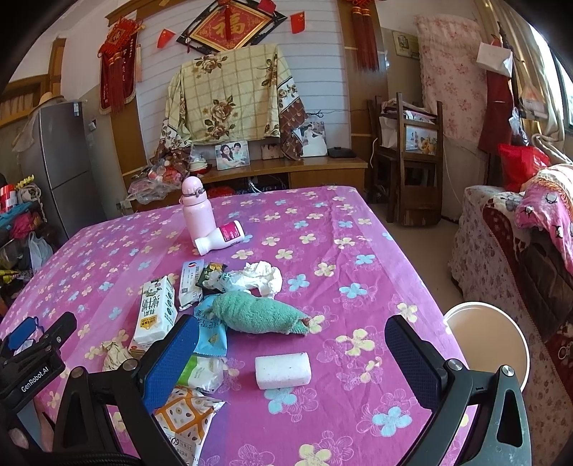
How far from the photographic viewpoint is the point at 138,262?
478 millimetres

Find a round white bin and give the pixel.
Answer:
(487, 344)

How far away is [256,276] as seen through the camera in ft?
1.199

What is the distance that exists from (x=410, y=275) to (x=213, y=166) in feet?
5.314

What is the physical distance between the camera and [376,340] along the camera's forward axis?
0.859ft

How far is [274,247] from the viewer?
476 mm

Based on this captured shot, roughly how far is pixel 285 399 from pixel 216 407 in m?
0.078

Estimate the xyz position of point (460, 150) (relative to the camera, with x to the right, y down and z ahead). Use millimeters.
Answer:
(1231, -745, 1095)

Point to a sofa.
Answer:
(519,251)

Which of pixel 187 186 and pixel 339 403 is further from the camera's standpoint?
pixel 187 186

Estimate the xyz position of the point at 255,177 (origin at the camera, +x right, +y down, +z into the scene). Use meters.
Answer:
(-0.239, -0.559, 1.521)

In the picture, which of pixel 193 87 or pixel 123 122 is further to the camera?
pixel 123 122

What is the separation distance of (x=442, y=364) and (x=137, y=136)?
2201 mm

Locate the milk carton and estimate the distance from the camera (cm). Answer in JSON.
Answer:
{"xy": [154, 312], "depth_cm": 24.6}

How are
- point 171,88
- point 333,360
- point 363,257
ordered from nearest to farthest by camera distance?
point 333,360, point 363,257, point 171,88

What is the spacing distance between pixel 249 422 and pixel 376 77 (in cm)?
205.3

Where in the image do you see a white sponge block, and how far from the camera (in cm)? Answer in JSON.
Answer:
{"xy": [283, 370], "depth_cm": 20.4}

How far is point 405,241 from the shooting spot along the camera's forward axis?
1243 mm

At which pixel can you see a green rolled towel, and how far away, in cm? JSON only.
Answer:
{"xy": [260, 315], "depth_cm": 25.1}

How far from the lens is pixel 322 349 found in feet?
0.859

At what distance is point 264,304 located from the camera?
0.263 m

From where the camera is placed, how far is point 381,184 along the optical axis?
160.4 cm
